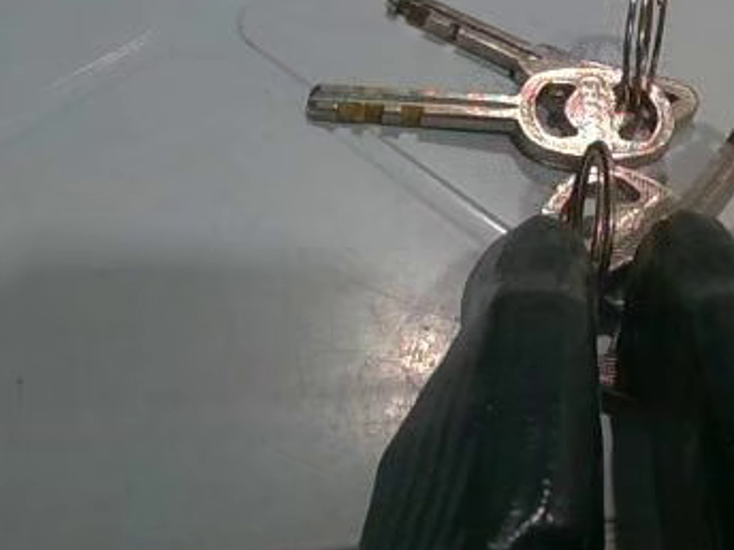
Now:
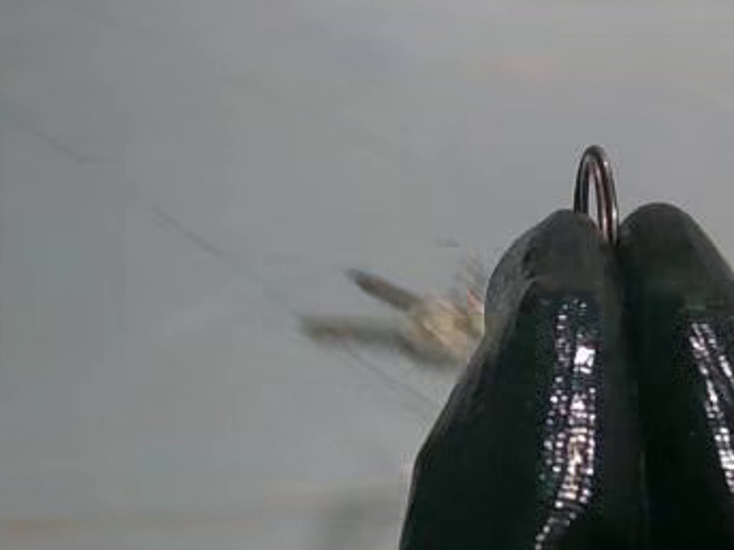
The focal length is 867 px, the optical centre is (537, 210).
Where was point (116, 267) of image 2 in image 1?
out of view
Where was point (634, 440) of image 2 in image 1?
on the gripper
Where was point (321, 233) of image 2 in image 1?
out of view
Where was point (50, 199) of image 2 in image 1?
out of view
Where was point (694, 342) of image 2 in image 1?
on the gripper
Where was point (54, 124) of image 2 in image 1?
out of view
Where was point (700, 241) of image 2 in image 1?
on the gripper
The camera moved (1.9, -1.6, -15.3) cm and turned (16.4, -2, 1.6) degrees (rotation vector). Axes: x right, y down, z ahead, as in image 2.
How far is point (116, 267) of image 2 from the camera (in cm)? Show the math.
Same point in image 1: out of view, so can't triangulate
Estimated depth: about 29.4 cm
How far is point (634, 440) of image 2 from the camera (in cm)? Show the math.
Same point in image 1: it moves with the camera, so can't triangulate
Estimated depth: about 6.5 cm
